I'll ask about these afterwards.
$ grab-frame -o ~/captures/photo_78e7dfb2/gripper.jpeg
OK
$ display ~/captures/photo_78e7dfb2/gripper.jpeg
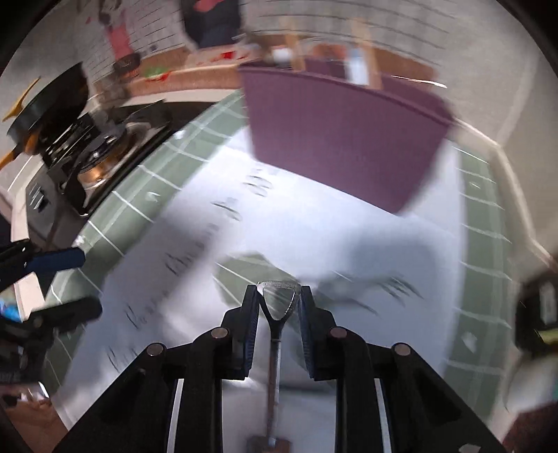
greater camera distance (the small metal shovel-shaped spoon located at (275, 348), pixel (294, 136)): pixel (294, 136)
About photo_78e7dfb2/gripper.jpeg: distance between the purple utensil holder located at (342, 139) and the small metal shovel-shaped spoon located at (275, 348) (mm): 165
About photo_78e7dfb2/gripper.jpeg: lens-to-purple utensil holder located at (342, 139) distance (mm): 154
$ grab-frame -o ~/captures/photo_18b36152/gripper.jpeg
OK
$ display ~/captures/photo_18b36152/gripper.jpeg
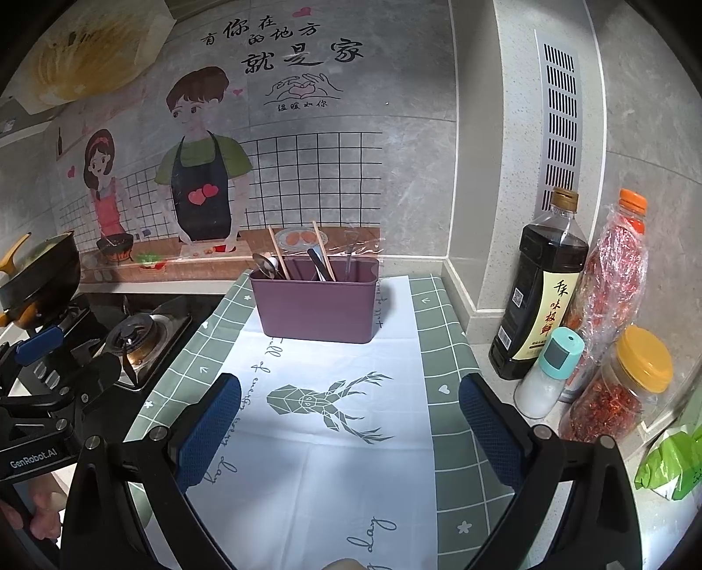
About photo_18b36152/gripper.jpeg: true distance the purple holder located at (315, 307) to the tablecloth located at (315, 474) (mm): 230
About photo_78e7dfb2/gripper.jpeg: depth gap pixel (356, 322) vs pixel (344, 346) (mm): 69
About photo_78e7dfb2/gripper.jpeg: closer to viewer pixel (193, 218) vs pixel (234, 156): pixel (193, 218)
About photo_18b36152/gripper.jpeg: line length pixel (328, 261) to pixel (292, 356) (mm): 159
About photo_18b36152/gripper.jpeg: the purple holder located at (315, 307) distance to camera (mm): 391
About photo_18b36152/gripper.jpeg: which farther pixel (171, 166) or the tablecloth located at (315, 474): pixel (171, 166)
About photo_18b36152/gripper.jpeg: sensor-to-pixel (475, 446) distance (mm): 246
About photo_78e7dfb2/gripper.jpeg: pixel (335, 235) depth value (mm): 178
